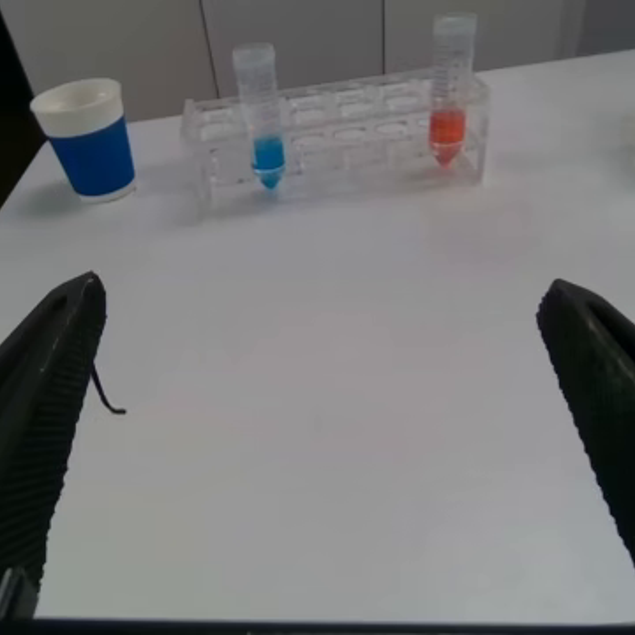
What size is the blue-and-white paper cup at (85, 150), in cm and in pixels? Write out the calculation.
Actual size ≈ 10.5 cm
Opposite edges: (72, 83), (96, 201)
Apparent size = √((96 - 72)² + (201 - 83)²) = 120 px
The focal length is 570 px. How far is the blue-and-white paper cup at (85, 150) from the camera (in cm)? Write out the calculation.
Distance = focal length × actual size / apparent size = 570 × 10.5 / 120 = 49.9 cm
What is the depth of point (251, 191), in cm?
48.5
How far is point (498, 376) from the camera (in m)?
0.312
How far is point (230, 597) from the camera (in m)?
0.244
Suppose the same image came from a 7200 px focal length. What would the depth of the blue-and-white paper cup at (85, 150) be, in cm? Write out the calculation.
Distance = focal length × actual size / apparent size = 7200 × 10.5 / 120 = 630.0 cm
